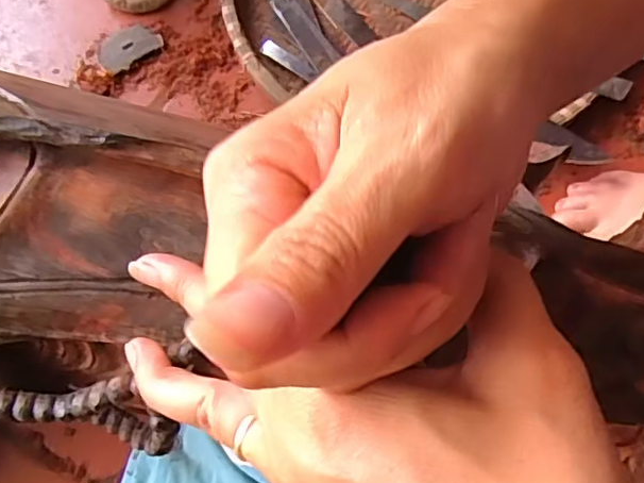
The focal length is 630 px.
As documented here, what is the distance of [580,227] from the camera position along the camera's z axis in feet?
1.492

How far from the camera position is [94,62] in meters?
0.536

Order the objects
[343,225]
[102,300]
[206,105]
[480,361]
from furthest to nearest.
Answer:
[206,105] → [102,300] → [480,361] → [343,225]

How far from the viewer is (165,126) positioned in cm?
25.0

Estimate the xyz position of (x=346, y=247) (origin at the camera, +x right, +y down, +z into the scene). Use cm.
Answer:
(0.4, 0.1, 11.2)

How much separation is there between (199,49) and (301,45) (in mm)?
88

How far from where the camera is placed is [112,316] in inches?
8.95

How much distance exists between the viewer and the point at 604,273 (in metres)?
0.219

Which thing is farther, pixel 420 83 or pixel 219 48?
pixel 219 48

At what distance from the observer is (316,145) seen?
0.131 metres

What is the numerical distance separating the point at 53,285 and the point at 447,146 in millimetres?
161

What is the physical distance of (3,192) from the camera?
0.734 feet

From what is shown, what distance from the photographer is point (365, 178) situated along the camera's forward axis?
0.116 m

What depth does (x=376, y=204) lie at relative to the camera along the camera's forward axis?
0.378ft

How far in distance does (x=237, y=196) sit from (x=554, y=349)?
8.3 centimetres

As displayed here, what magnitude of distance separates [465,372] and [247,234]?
67 millimetres

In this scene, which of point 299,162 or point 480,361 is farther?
point 480,361

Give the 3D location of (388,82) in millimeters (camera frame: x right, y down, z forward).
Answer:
(13, -32, 127)

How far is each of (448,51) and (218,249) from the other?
0.066 m

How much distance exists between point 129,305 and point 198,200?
45 millimetres

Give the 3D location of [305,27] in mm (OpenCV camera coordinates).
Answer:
(-14, -180, 526)

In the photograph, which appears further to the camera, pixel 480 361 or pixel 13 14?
pixel 13 14

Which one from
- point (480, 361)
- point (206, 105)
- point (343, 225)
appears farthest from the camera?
point (206, 105)
